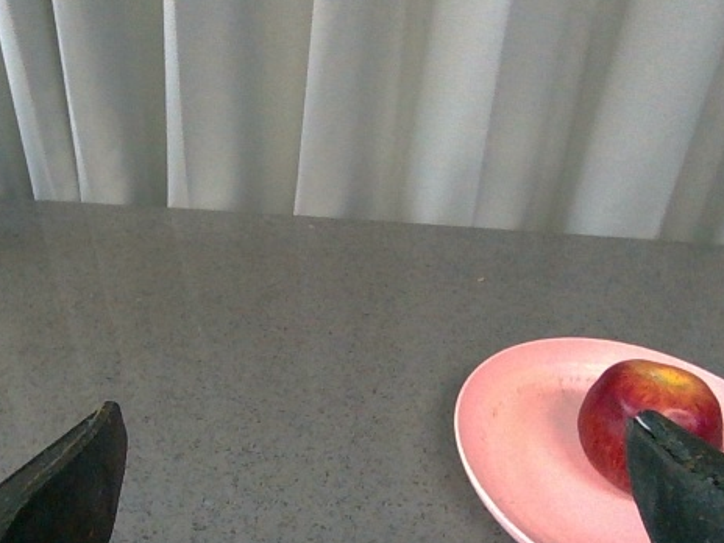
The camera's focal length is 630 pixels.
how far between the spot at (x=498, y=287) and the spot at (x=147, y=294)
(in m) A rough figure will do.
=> roughly 0.33 m
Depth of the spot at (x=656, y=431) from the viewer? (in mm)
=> Roughly 95 mm from the viewpoint.
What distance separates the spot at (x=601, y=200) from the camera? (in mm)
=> Depth: 716 mm.
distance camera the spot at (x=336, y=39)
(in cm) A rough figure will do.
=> Its depth is about 62 cm.
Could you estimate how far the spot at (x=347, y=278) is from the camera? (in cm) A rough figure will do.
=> That's 61 cm.
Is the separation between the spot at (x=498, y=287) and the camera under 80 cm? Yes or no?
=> yes
